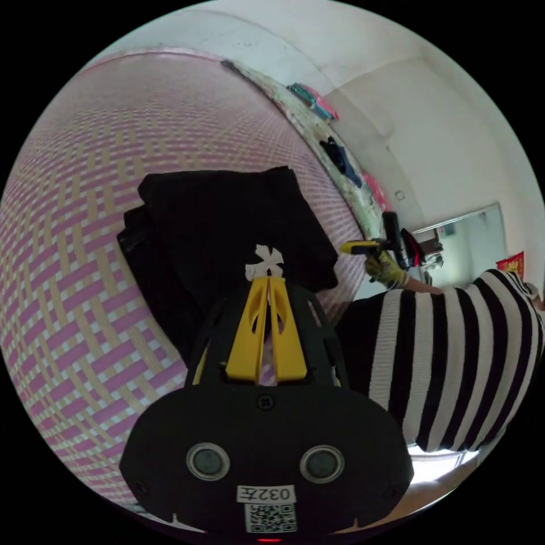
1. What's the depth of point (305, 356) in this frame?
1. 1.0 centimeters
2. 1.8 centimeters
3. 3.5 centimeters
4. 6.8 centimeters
4
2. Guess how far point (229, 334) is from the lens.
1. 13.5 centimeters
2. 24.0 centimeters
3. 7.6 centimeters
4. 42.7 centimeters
3
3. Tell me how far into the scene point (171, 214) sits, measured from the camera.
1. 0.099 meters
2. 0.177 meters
2
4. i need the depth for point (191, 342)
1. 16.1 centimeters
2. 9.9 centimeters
1
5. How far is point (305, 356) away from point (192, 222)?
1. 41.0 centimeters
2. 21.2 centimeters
2
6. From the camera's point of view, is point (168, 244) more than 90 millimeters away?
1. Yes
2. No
1
